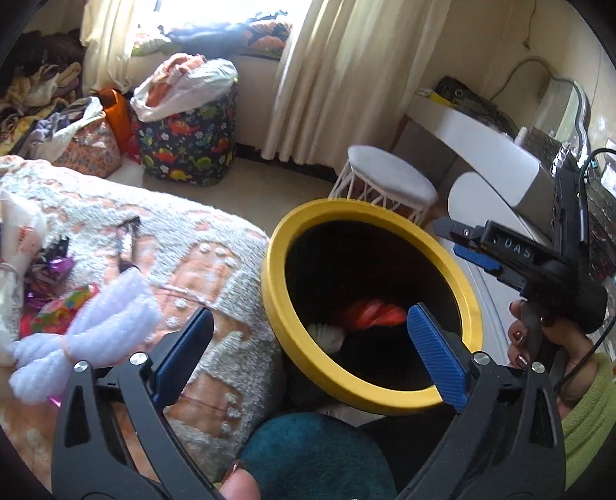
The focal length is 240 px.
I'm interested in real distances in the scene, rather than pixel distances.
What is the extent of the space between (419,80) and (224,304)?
51.59 inches

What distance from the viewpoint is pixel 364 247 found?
1.127 ft

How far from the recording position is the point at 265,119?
116.0 centimetres

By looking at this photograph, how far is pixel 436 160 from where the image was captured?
1.206 m

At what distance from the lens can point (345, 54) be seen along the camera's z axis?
0.833m

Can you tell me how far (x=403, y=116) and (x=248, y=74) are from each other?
2.844 feet

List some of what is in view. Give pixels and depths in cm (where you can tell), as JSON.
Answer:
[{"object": "red bag", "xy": [371, 313], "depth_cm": 30.2}, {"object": "bed blanket", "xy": [200, 254], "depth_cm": 21.8}, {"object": "white foam net", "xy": [327, 335]}, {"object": "snack bar wrapper", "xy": [129, 242], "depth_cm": 18.2}, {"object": "yellow-rimmed black bin", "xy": [274, 277], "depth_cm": 19.3}]

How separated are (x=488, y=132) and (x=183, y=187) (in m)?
1.275

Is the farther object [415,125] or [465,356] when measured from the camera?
[415,125]

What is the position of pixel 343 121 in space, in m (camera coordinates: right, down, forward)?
(0.192, -0.650, 1.121)

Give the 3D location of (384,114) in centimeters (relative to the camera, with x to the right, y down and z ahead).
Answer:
(39.3, -66.8, 103.2)

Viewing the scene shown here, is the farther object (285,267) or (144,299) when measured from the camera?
(285,267)

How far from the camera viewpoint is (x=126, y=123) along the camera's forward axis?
98.7 centimetres

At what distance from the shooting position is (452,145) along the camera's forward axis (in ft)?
2.214

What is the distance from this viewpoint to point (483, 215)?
1.664ft

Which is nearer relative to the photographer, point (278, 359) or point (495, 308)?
point (278, 359)

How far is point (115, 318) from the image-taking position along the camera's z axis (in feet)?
0.330

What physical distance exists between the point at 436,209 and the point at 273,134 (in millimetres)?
844
